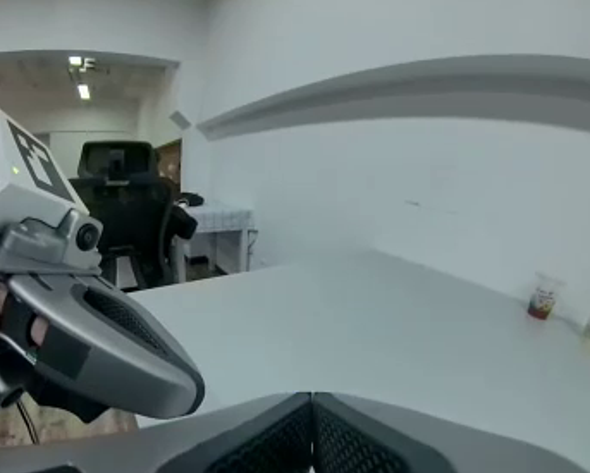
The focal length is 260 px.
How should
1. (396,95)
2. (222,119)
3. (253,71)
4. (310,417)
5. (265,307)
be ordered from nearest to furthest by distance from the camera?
(310,417)
(265,307)
(396,95)
(253,71)
(222,119)

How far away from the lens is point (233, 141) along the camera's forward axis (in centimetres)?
214.9

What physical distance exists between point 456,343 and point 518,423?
8.37 inches

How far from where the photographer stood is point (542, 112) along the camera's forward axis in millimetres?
580

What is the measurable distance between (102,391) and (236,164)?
2166 mm

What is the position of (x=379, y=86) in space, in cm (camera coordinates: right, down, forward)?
(36.1, -67.1, 105.1)

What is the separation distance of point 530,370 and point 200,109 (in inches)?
111.42

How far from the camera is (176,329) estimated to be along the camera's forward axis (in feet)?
1.440

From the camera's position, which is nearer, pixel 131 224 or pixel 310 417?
pixel 310 417

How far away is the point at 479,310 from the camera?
0.587 m

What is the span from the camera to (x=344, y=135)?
1.228m

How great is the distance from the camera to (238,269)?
7.214 feet

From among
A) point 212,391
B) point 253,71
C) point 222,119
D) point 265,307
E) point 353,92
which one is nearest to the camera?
point 212,391

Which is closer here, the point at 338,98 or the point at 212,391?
the point at 212,391

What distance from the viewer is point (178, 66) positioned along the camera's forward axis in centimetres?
233.6

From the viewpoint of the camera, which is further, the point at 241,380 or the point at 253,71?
the point at 253,71

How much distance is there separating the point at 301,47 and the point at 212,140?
154.6 centimetres

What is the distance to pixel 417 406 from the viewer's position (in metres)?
0.297

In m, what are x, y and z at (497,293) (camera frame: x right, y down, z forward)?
(0.675, 0.178, 0.709)

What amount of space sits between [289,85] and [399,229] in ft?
3.093

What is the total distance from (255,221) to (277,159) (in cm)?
50.9

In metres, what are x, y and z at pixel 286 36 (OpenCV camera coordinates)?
(-0.064, -1.121, 1.297)

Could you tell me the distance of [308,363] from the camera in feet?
1.261
